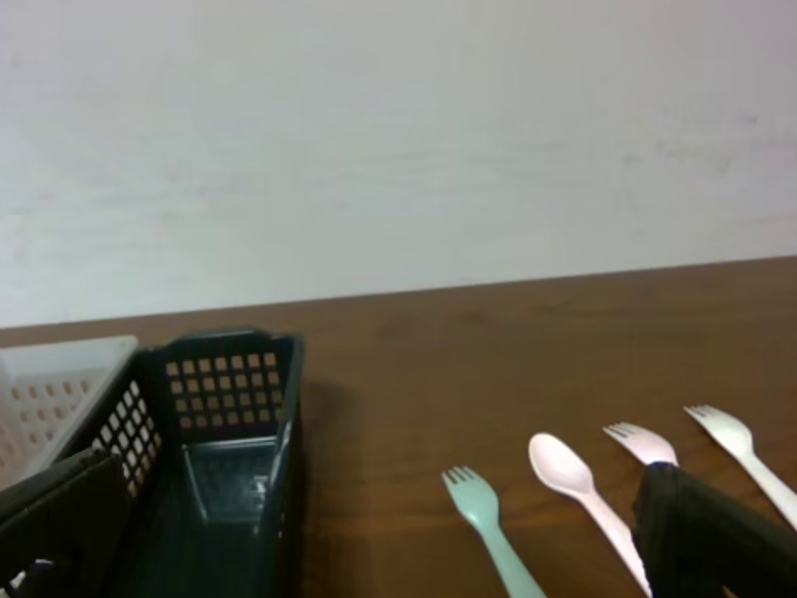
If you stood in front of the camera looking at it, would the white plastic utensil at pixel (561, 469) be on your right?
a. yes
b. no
b
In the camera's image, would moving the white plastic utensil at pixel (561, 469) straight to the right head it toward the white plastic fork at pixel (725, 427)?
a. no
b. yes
b
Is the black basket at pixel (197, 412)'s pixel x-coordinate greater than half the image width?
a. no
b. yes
a
